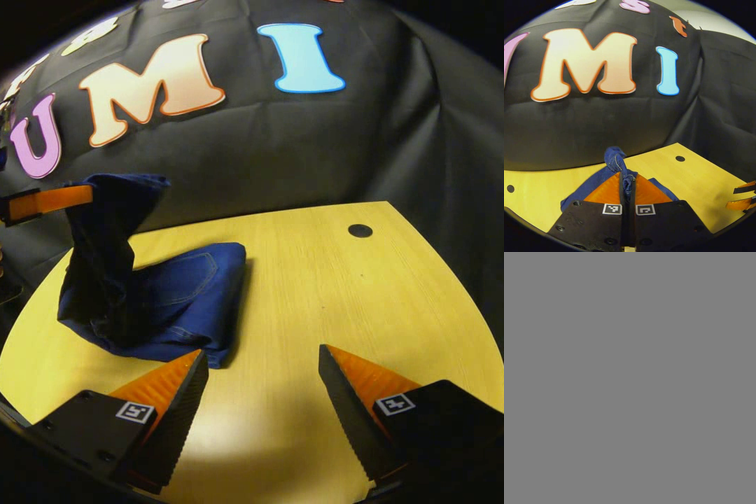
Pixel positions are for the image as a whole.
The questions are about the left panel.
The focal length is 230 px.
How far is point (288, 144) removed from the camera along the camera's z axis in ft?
1.493

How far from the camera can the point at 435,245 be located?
24.54 inches

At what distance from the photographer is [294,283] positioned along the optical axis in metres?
0.378

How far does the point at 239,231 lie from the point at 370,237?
310 millimetres

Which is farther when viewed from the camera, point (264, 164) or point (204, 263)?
point (264, 164)

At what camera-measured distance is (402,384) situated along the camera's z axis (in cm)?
7.4

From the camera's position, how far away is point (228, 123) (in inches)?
16.75

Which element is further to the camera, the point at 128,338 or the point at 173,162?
the point at 173,162

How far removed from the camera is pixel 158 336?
0.287 meters

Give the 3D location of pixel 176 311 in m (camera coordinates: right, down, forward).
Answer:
(-0.109, 0.096, 0.300)

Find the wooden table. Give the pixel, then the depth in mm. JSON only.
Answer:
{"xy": [373, 293], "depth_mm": 319}

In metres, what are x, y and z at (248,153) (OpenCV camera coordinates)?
(-0.009, -0.259, 0.472)

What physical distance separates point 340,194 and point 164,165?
1.510 feet

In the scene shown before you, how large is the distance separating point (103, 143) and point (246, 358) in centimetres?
65.5

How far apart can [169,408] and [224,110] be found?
552 mm

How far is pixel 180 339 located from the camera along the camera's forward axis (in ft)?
0.842

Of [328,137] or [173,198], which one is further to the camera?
[173,198]

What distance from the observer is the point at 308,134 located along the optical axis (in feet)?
1.438
